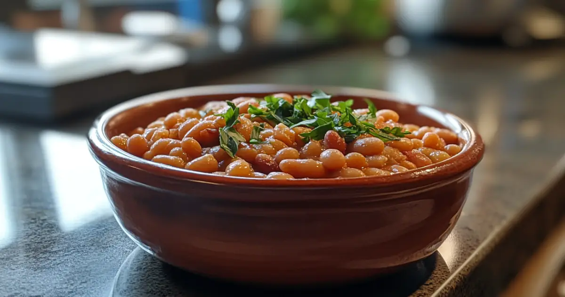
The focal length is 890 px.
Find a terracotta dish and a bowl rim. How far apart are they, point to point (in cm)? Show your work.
Terracotta dish: pixel (280, 206), depth: about 28.3 cm
Bowl rim: pixel (181, 174), depth: about 28.6 cm
Gap in the image plane: about 3.4 cm
Depth gap = 28.6 - 28.3 = 0.3 cm
Distance = sqrt(gap in the image plane^2 + depth gap^2) = sqrt(3.4^2 + 0.3^2) = 3.4 cm
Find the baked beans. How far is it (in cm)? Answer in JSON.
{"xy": [288, 141], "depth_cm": 32.8}
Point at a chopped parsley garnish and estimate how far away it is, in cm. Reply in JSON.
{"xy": [306, 117], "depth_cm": 35.3}
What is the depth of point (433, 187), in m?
0.299
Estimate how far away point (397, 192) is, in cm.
28.9
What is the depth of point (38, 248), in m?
0.346
